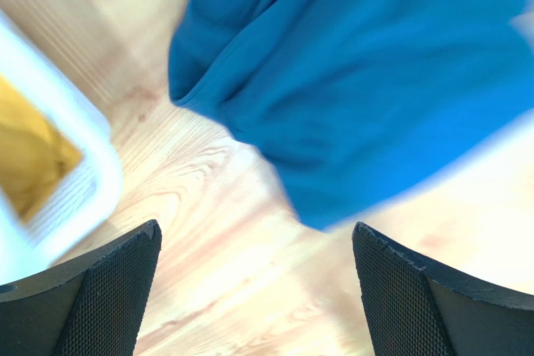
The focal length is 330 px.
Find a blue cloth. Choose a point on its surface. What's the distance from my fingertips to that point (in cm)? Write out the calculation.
Where the fingertips would meet: pixel (255, 229), depth ≈ 14.9 cm
Blue cloth: pixel (364, 85), depth ≈ 24.2 cm
Ahead = object depth − fingertip depth = 24.2 − 14.9 = 9.3 cm
Right of the fingertips ≈ 8.0 cm
Down from the fingertips ≈ -9.3 cm
Distance = √(ahead² + right² + down²) = √(9.3² + 8.0² + (-9.3)²) = 15.4 cm
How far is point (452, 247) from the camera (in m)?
0.353
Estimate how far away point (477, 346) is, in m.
0.064
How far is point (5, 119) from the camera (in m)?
0.269
